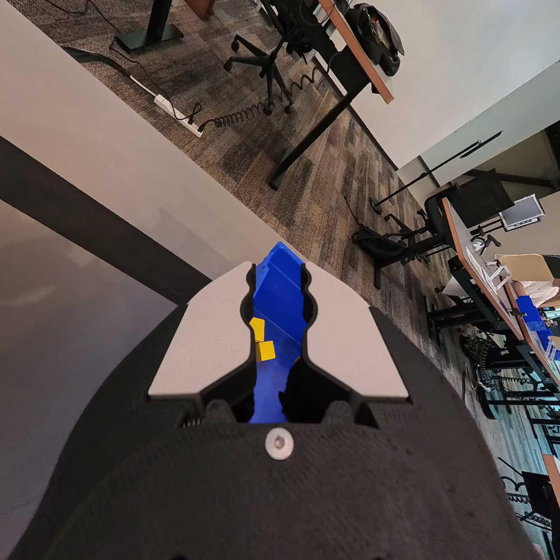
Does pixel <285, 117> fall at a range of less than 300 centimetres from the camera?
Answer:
Yes.
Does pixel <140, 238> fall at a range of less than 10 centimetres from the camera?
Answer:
No.
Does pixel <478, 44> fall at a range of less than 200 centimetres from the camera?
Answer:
No.
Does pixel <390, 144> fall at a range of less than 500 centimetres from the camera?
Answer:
Yes.
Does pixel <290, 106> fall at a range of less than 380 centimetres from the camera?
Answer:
Yes.
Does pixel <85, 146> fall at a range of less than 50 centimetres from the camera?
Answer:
Yes.
